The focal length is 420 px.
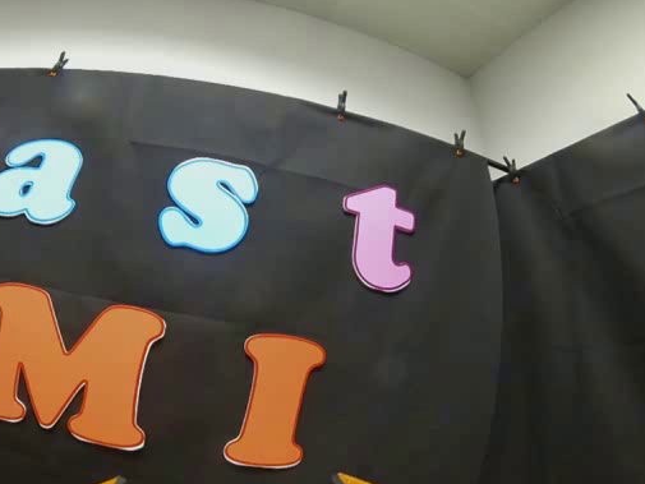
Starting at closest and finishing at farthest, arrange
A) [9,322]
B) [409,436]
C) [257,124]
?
[9,322] < [409,436] < [257,124]

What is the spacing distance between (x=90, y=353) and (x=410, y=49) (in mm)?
2385

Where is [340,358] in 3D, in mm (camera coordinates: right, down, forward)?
(43, 270, 824)

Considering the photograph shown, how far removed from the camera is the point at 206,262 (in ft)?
2.651

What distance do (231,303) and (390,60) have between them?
1.839m

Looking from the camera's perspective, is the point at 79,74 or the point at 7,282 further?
the point at 79,74

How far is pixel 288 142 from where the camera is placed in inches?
40.06

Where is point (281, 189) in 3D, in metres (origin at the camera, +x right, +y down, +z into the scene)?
(-0.091, -0.138, 0.945)

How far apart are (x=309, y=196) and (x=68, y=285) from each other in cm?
58.0

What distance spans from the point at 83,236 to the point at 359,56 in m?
1.741

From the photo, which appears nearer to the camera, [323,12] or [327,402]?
[327,402]

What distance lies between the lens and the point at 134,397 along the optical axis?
0.654 metres

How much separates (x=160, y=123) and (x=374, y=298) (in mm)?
684

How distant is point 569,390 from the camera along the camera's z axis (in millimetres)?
780

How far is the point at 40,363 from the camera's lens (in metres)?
0.608

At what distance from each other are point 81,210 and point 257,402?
1.909 feet

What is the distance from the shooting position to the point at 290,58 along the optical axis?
5.624 ft

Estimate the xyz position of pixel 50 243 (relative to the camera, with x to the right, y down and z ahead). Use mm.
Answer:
(-542, -14, 700)

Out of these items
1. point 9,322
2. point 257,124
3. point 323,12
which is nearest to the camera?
point 9,322

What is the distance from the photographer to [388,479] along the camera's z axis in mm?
752

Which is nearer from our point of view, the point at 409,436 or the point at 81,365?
the point at 81,365

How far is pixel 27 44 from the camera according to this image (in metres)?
1.176

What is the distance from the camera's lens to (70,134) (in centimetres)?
80.6
